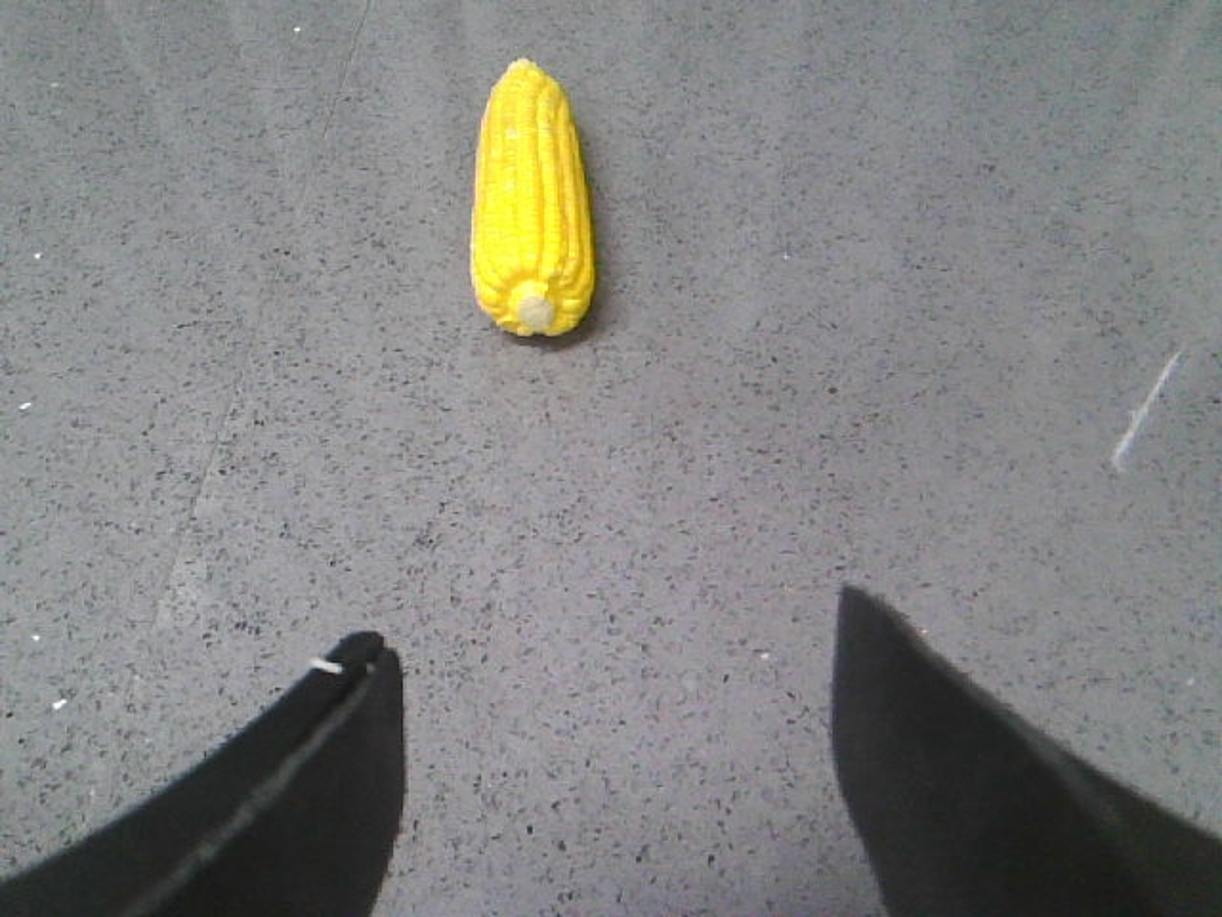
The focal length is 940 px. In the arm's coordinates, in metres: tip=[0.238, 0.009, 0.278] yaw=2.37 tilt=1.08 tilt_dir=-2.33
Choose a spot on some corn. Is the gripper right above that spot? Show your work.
Corn: at (531, 197)
Where the gripper would land: below the picture
Error right in the picture ≈ -0.037 m
Error up in the picture ≈ 0.269 m
Picture right, in the arm's axes = (cos(yaw), sin(yaw)) = (cos(2.37), sin(2.37)) = (-0.717, 0.697)
Picture up, in the arm's axes = (-sin(yaw), cos(yaw)) = (-0.697, -0.717)
Move = error right × picture right + error up × picture up = -0.037 × (-0.717, 0.697) + 0.269 × (-0.697, -0.717) = (-0.161, -0.219) m
Goal = tip + move = (0.238, 0.009) + (-0.161, -0.219) = (0.077, -0.210) m
Length of the move = √((-0.161)² + (-0.219)²) = 0.272 m
Lined up (within 0.02 m)? 0.272 ≥ 0.02, so no
